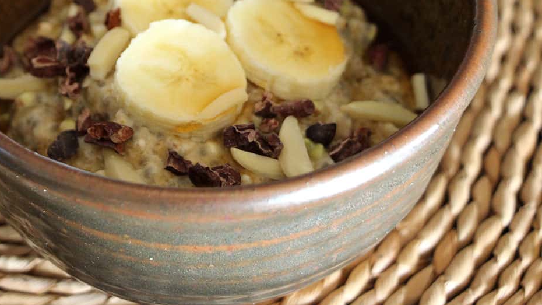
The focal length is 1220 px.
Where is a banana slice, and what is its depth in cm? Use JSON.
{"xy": [180, 79], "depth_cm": 27.5}
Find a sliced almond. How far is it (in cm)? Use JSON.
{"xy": [8, 86], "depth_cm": 28.9}
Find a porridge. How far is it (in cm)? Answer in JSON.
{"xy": [201, 71], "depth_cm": 27.6}
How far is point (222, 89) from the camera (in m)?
0.27
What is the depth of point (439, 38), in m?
0.29
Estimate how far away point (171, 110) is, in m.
0.27
